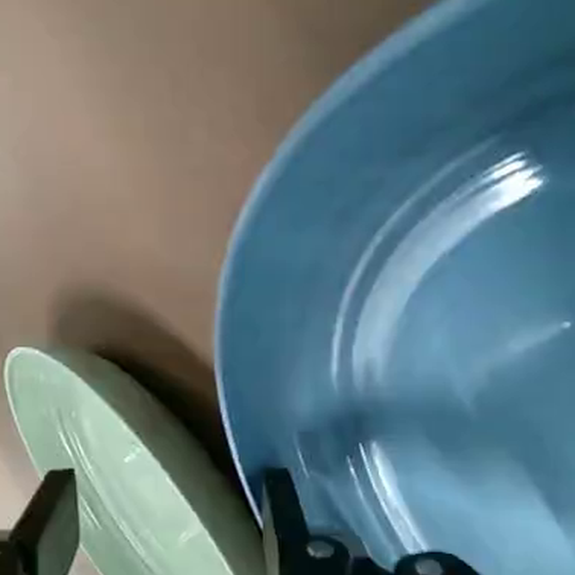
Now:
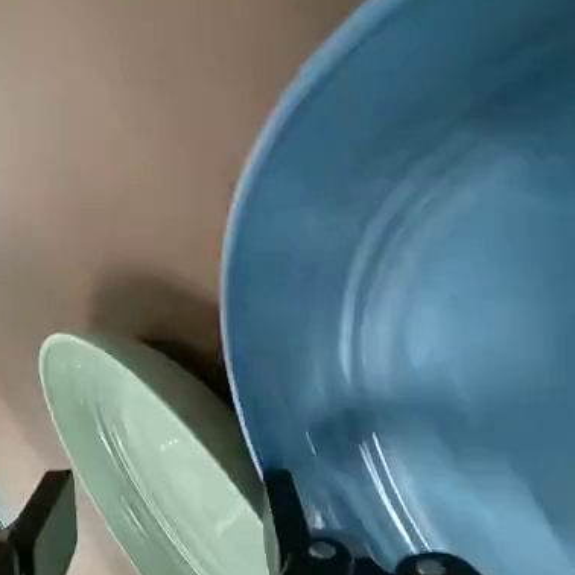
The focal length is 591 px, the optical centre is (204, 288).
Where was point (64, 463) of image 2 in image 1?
[30, 469]
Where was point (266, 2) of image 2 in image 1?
[187, 86]
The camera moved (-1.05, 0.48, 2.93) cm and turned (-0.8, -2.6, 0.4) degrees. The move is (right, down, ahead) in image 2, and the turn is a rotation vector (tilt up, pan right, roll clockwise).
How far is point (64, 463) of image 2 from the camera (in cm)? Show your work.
In image 1: (30, 469)
Lens distortion: small
Without the rotation = (30, 469) rotated by (0.8, 2.6, -0.4) degrees = (61, 459)
Parallax in y = 459 - 463 = -4 px, too small to triangulate
Estimated depth ≈ 51.0 cm
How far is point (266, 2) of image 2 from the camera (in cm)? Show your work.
In image 1: (187, 86)
Lens distortion: small
Without the rotation = (187, 86) rotated by (0.8, 2.6, -0.4) degrees = (212, 77)
Parallax in y = 77 - 2 = 75 px
Pixels from centre = 77 - 288 = -211 px
Depth = (focal length · move down - pixels from centre · move ahead) / parallax = (591 · 0.48 - (-211) · 2.93) / 75 = (283.68 - (-618.23)) / 75 = 901.91 / 75 = 12.0 cm
